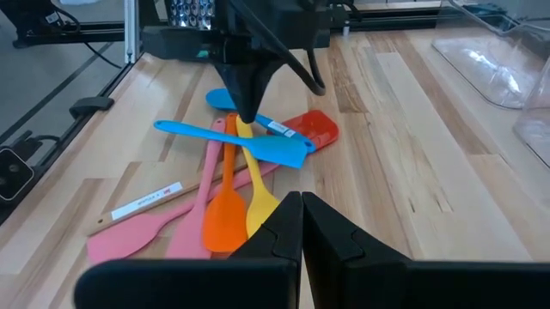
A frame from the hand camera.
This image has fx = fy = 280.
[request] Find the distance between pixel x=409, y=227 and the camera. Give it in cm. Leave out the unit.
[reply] 25.6
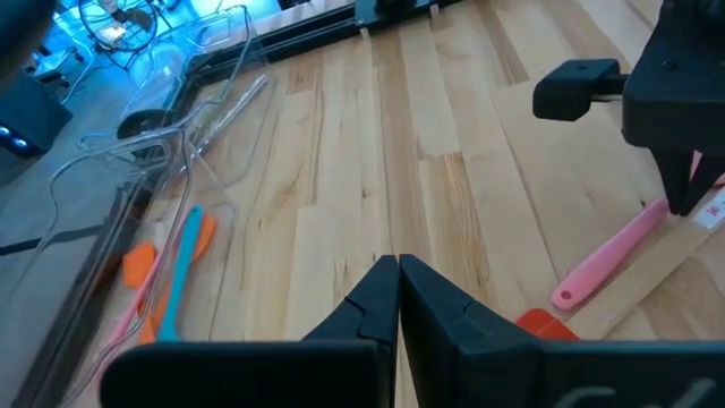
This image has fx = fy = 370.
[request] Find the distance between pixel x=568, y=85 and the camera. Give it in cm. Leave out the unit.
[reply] 24.0
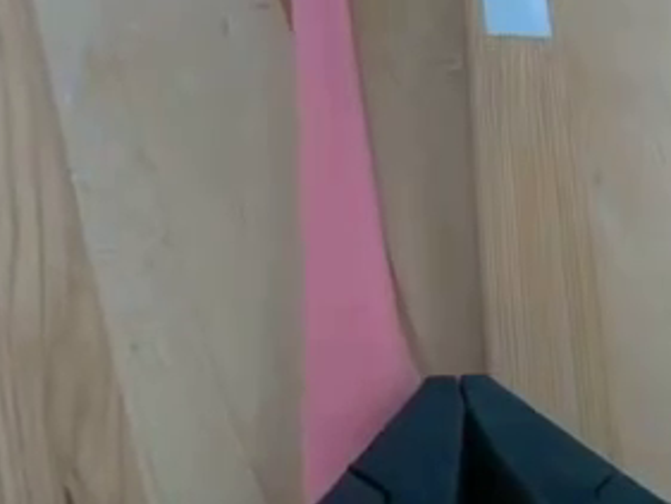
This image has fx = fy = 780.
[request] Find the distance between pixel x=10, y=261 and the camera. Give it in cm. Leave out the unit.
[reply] 12.4
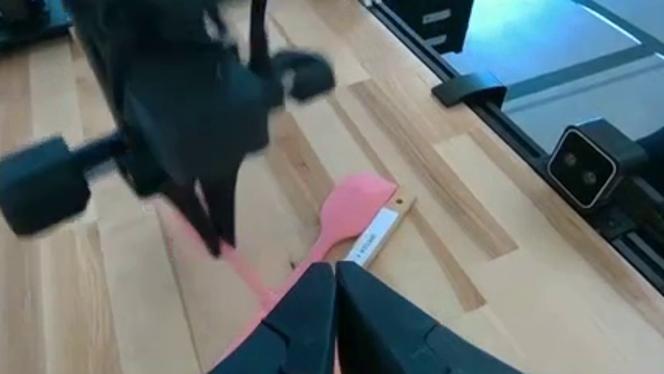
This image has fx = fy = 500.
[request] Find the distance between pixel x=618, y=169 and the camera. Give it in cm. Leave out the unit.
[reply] 32.3
